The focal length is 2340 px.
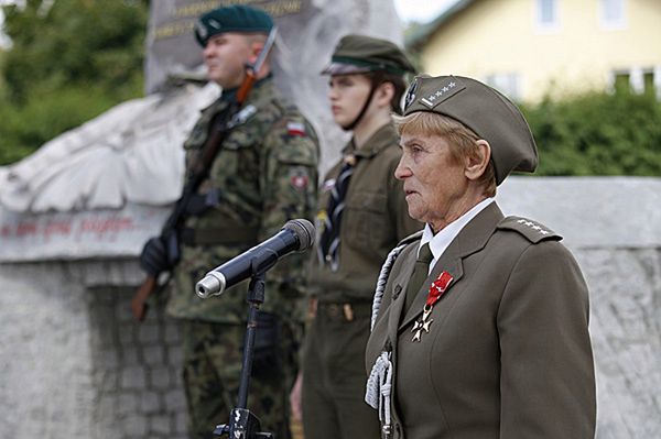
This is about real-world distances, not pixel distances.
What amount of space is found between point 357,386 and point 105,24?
109ft

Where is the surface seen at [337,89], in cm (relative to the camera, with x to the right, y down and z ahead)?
(2, -44, 795)

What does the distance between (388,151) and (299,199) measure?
70 cm

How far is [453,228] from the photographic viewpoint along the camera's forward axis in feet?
14.8

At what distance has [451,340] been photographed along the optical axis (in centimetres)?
425

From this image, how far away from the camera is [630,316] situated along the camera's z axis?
29.4 ft

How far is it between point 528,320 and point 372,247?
336 centimetres

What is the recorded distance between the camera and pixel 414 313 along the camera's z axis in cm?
452

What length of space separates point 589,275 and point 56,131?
1396 centimetres

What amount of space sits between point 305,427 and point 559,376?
141 inches

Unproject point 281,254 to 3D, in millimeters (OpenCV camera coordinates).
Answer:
(-97, 70, 4648)

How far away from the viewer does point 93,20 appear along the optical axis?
40.2 metres

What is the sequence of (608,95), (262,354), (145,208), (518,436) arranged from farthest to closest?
(608,95) → (145,208) → (262,354) → (518,436)

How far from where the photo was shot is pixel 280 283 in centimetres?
817

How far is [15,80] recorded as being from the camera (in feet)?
137

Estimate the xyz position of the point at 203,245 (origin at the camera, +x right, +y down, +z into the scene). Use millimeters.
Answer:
(-473, 98, 8695)

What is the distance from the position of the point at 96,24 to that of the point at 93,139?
27.3m

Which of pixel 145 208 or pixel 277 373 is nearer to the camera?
pixel 277 373

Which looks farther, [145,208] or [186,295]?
[145,208]

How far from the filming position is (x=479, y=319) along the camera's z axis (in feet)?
13.8

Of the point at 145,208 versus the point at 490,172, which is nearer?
the point at 490,172

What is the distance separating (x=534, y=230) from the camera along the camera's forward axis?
4.27 meters

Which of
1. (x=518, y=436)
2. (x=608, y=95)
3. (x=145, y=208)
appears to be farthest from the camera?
(x=608, y=95)
